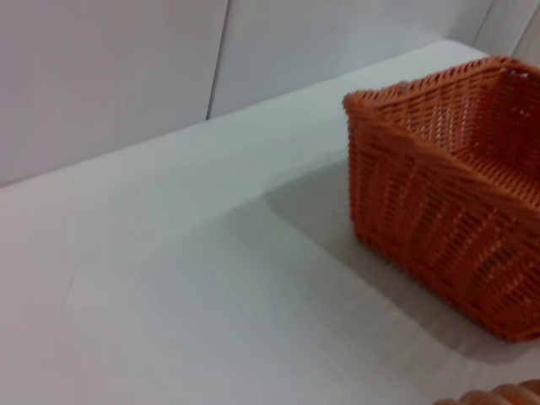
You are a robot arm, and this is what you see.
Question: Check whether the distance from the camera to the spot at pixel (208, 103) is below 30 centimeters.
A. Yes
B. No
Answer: B

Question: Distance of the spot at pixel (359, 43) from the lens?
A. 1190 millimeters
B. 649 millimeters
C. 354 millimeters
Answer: B

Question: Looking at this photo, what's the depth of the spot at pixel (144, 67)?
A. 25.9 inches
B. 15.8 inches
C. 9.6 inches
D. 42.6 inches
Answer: B

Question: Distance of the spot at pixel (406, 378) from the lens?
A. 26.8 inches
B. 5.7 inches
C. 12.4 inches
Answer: C

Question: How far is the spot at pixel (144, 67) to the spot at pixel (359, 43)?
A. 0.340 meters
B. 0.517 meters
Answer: A

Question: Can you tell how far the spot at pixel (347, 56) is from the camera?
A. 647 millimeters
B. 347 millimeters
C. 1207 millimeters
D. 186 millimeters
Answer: A

